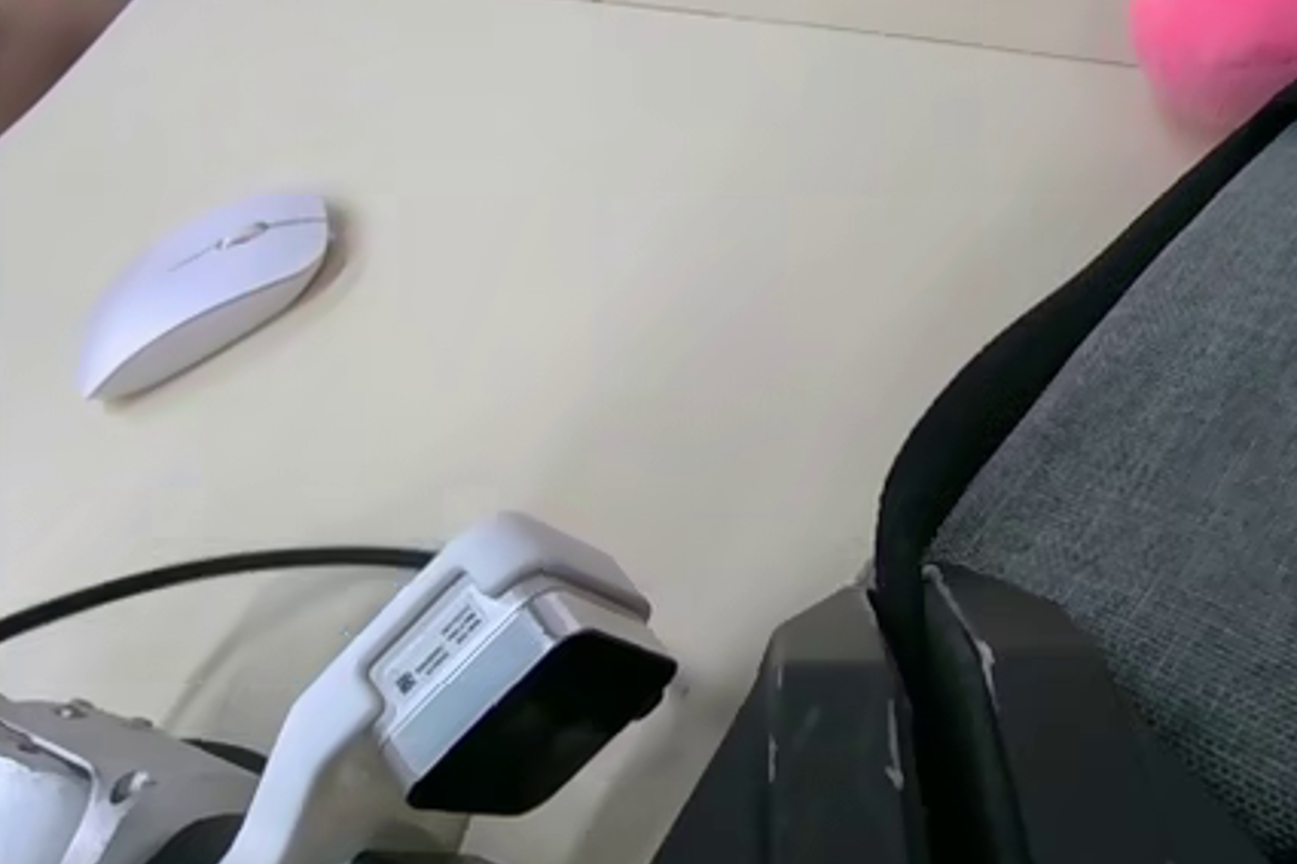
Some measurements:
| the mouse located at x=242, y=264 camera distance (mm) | 412 |
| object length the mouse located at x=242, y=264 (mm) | 103 |
